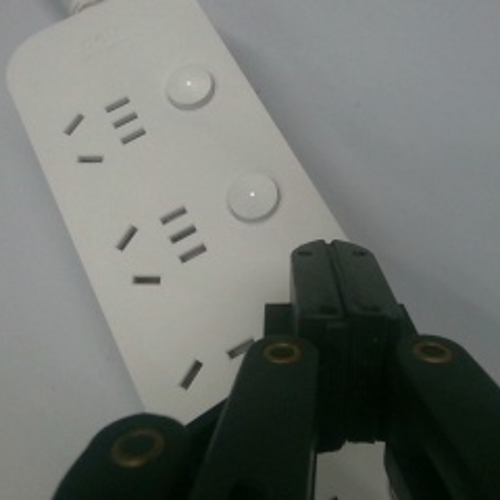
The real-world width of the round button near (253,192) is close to 0.014 meters.
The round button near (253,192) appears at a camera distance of 0.125 meters.
